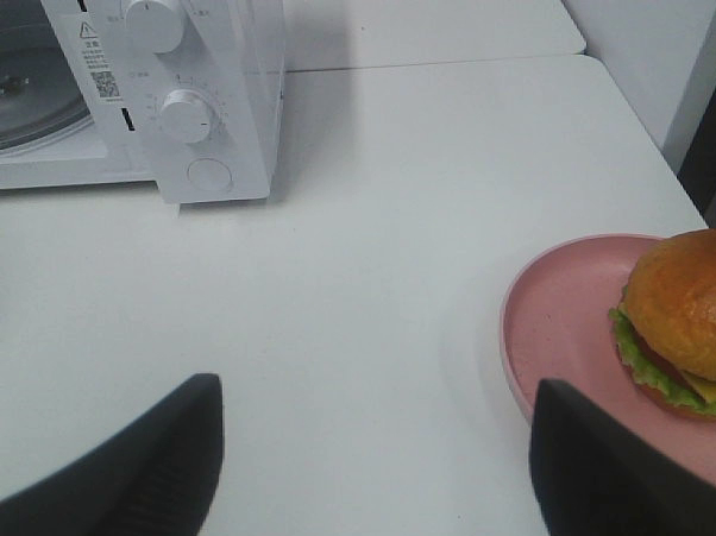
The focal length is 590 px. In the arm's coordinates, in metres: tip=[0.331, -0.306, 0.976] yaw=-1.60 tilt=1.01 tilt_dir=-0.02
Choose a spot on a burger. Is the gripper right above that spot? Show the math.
Burger: pixel (692, 325)
Where the gripper would land: below the image
Error right in the image ≈ 0.176 m
Error up in the image ≈ 0.126 m
Image right, in the arm's axes = (cos(yaw), sin(yaw)) = (cos(-1.60), sin(-1.60)) = (-0.029, -1.000)
Image up, in the arm's axes = (-sin(yaw), cos(yaw)) = (1.000, -0.029)
Move = error right × image right + error up × image up = 0.176 × (-0.029, -1.000) + 0.126 × (1.000, -0.029) = (0.121, -0.180) m
Goal = tip + move = (0.331, -0.306) + (0.121, -0.180) = (0.452, -0.486) m
Distance to move = √(0.121² + (-0.180)²) = 0.217 m
Lined up (within 0.02 m)? 0.217 ≥ 0.02, so no
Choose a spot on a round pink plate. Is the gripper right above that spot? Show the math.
Round pink plate: pixel (559, 322)
Where the gripper would land: below the image
Error right in the image ≈ 0.128 m
Error up in the image ≈ 0.174 m
Image right, in the arm's axes = (cos(yaw), sin(yaw)) = (cos(-1.60), sin(-1.60)) = (-0.029, -1.000)
Image up, in the arm's axes = (-sin(yaw), cos(yaw)) = (1.000, -0.029)
Move = error right × image right + error up × image up = 0.128 × (-0.029, -1.000) + 0.174 × (1.000, -0.029) = (0.170, -0.133) m
Goal = tip + move = (0.331, -0.306) + (0.170, -0.133) = (0.501, -0.439) m
Distance to move = √(0.170² + (-0.133)²) = 0.216 m
Lined up (within 0.02 m)? 0.216 ≥ 0.02, so no
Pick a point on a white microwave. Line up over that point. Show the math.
White microwave: pixel (215, 107)
Where the gripper would land: below the image
Error right in the image ≈ -0.120 m
Error up in the image ≈ 0.318 m
Image right, in the arm's axes = (cos(yaw), sin(yaw)) = (cos(-1.60), sin(-1.60)) = (-0.029, -1.000)
Image up, in the arm's axes = (-sin(yaw), cos(yaw)) = (1.000, -0.029)
Move = error right × image right + error up × image up = -0.120 × (-0.029, -1.000) + 0.318 × (1.000, -0.029) = (0.321, 0.111) m
Goal = tip + move = (0.331, -0.306) + (0.321, 0.111) = (0.652, -0.195) m
Distance to move = √(0.321² + 0.111²) = 0.340 m
Lined up already (within 0.02 m)? 0.340 ≥ 0.02, so no
